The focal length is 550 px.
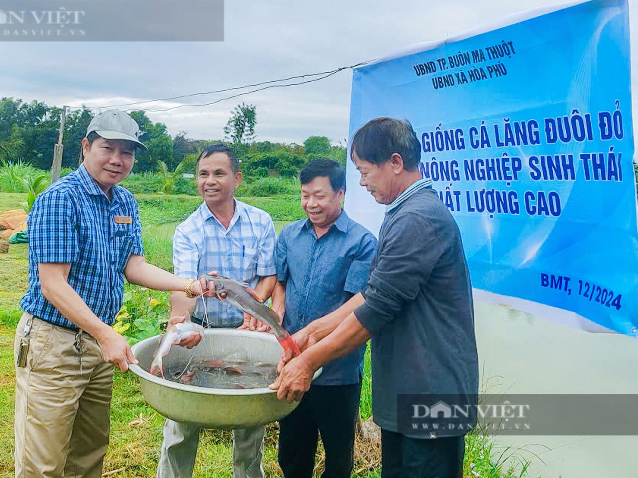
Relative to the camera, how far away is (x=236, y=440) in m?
2.76

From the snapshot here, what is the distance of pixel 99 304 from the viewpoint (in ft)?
8.02

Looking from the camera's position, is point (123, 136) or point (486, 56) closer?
point (123, 136)

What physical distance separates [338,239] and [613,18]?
60.5 inches

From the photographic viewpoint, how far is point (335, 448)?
2701 millimetres

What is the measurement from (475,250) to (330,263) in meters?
0.92

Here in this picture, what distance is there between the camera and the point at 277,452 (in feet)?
11.0

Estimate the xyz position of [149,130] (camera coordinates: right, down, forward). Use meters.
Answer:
(-6.93, -4.42, 22.15)

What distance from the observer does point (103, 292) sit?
2453 mm

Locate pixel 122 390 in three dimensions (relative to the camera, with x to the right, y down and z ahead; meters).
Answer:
(-1.63, 1.26, 4.50)

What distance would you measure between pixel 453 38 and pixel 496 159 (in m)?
0.74

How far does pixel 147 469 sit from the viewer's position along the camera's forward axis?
3.30 metres

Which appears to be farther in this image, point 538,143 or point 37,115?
point 37,115

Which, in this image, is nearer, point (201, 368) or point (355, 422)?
point (201, 368)

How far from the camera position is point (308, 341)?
2410 mm

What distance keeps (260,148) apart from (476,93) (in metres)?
20.2

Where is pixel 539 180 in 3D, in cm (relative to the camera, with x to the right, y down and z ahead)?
(109, -29, 271)

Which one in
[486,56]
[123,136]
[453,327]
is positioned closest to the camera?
[453,327]

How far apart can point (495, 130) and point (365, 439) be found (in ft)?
6.93

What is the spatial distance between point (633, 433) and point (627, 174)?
2.82 m

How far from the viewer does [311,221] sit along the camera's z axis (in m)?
2.85

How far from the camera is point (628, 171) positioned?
2.28 m

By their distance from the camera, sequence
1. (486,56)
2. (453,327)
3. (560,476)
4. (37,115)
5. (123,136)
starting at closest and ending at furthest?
(453,327), (123,136), (486,56), (560,476), (37,115)
